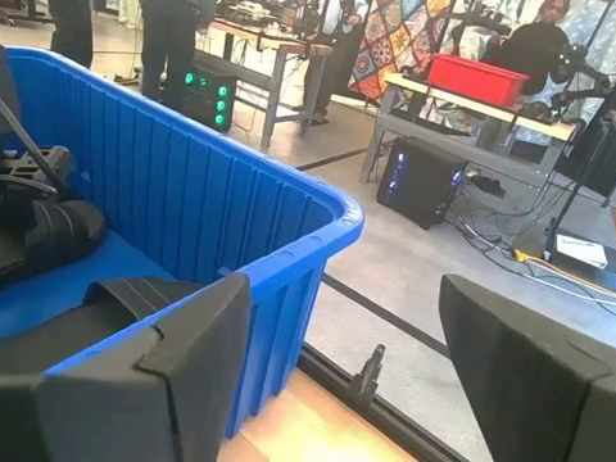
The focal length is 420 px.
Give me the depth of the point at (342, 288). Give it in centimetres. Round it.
I'd estimate 212 cm.
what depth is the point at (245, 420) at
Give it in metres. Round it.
The camera is 0.39 m from the point at (245, 420).
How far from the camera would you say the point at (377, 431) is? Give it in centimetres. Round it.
It's about 41 cm away.
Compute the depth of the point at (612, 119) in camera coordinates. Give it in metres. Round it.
It's roughly 2.48 m from the lens.
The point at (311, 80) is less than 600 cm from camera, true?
yes
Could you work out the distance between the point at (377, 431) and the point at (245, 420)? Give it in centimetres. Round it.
About 13 cm, straight-line.
